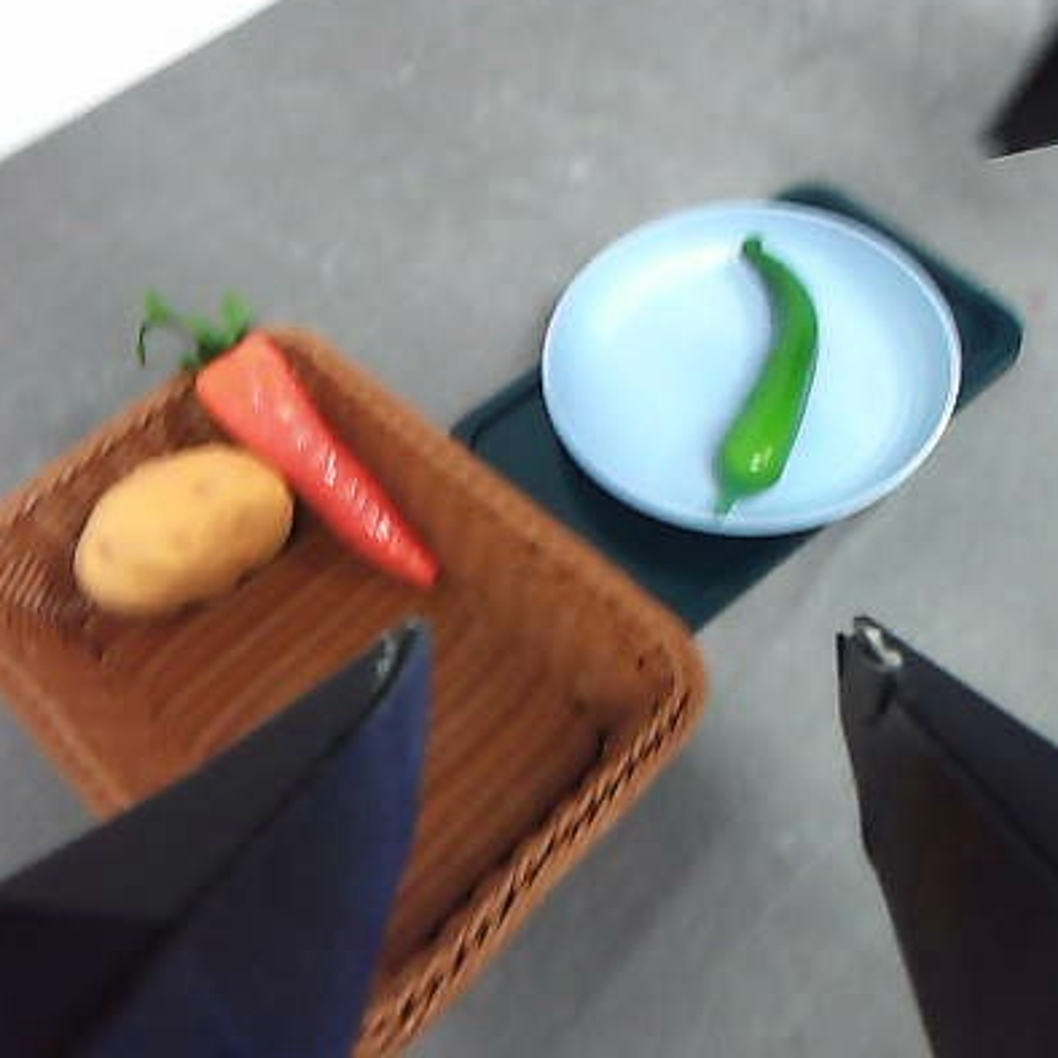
Does the plate at pixel (x=661, y=326) have a width below 40 cm? Return a boolean.
Answer: True
Which direction on screen, down or up, brings the wicker basket at pixel (x=543, y=790) to the plate at pixel (x=661, y=326)?
Answer: Up
To place the wicker basket at pixel (x=543, y=790) at the pepper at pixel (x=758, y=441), which direction across the image would it travel, left or right?
Answer: Right
If you start at the pepper and move toward the wicker basket at pixel (x=543, y=790) in the picture, do you go down or up?
Answer: Down
Which way does the wicker basket at pixel (x=543, y=790) need to move relative to the camera to reach the pepper, farther or closer?
Answer: Farther
